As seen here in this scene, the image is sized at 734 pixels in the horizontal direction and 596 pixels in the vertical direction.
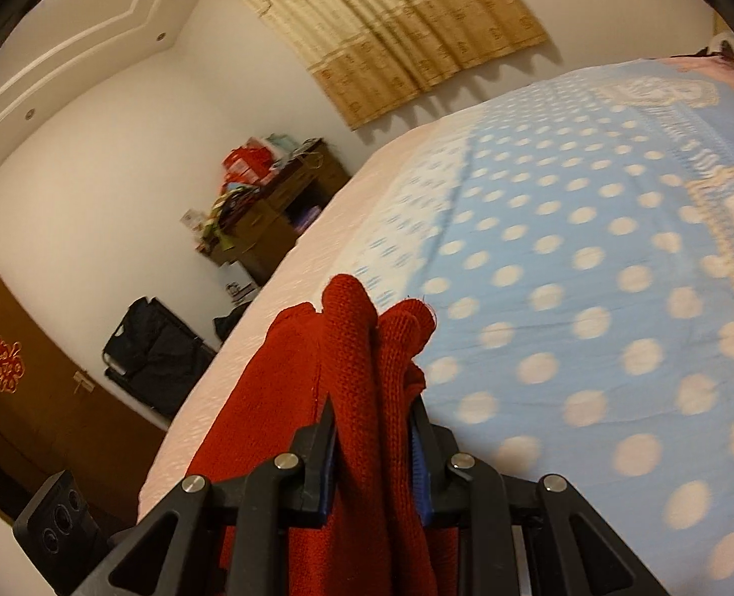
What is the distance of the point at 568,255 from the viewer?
262 mm

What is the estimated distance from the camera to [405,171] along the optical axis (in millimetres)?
777

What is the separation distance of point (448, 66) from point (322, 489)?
208.3 cm

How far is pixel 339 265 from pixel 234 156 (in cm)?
210.2

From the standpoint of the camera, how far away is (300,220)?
86.33 inches

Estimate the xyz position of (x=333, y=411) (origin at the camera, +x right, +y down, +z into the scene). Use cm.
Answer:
(-1.1, 3.7, 9.6)

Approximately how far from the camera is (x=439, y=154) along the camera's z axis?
2.304ft

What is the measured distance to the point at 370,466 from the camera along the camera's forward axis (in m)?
0.081

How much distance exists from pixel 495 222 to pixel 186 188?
95.20 inches

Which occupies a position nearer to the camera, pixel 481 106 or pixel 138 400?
pixel 481 106

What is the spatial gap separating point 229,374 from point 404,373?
0.559 metres

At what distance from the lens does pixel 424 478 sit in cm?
7.0

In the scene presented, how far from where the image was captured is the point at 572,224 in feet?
0.933

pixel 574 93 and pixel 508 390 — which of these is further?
pixel 574 93

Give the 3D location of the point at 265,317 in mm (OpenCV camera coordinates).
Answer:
(-224, 42, 656)

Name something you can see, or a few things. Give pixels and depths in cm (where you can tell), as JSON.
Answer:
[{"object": "brown door", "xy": [10, 378]}, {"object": "black bag", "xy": [156, 353], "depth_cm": 162.4}]

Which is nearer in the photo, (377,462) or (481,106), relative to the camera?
(377,462)

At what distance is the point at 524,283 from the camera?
0.282 metres
